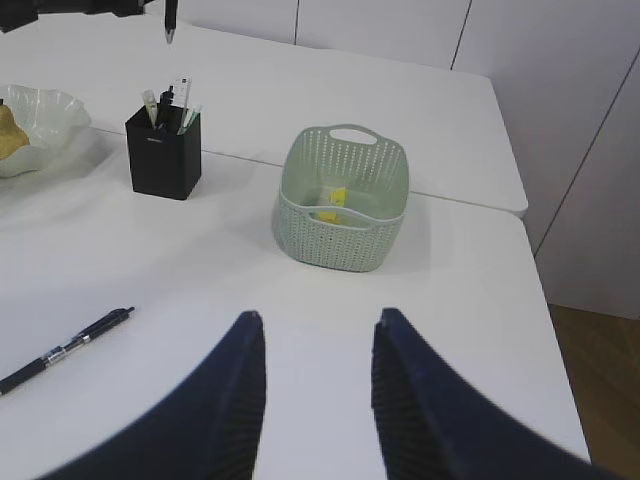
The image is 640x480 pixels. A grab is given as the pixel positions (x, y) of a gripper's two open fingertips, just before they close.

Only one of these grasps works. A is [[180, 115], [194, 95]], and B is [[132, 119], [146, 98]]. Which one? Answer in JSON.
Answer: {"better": "A", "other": "slips"}

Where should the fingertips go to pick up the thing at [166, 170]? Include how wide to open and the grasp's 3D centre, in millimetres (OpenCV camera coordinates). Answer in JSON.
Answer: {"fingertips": [[139, 99], [205, 109]], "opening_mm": 89, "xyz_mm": [-202, -157, 670]}

